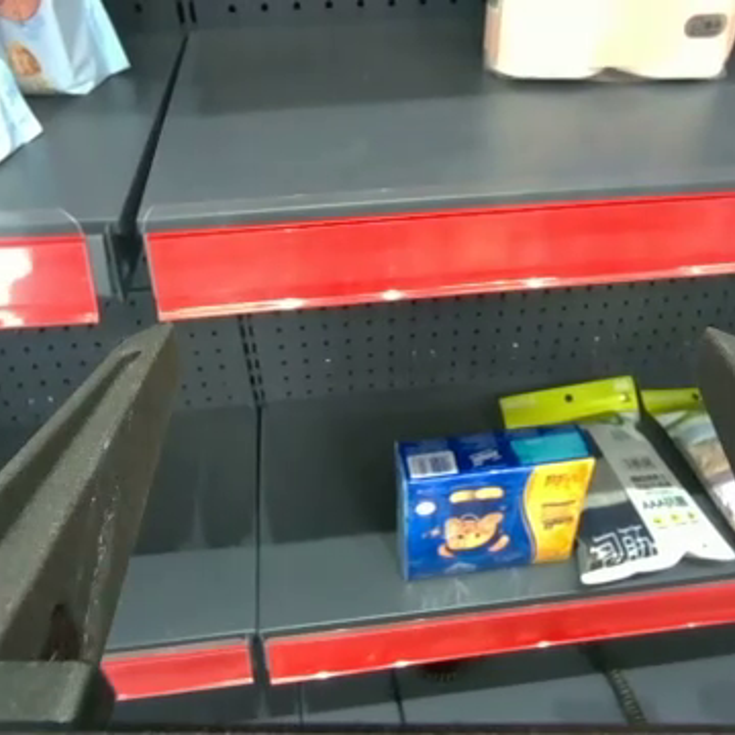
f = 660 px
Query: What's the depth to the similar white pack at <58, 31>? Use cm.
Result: 38 centimetres.
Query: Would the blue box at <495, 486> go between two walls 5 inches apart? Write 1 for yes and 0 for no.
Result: 0
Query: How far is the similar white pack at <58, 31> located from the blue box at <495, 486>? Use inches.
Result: Around 17 inches.
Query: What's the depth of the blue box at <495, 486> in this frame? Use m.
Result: 0.55 metres.
